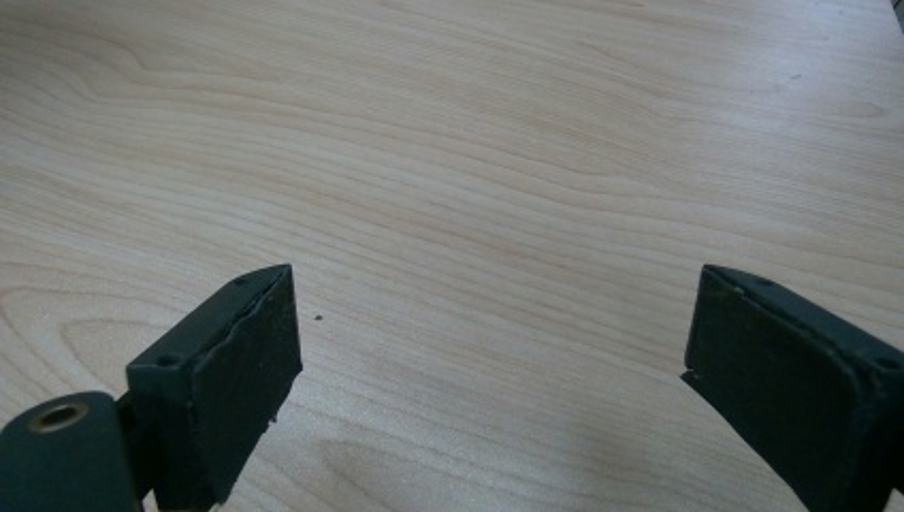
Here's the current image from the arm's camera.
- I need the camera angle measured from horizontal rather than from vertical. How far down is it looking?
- 53 deg
